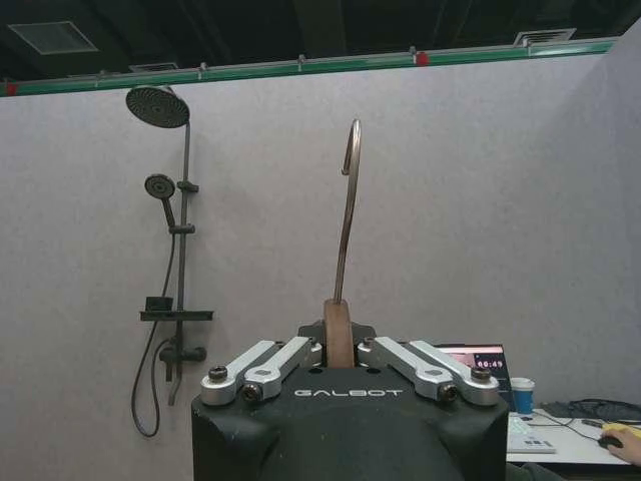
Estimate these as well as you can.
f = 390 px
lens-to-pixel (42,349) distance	1.7 m
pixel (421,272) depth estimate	1.6 m
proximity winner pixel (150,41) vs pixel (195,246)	Pixel (195,246)
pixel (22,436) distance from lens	1.7 m
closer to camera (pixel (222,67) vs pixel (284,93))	Pixel (284,93)
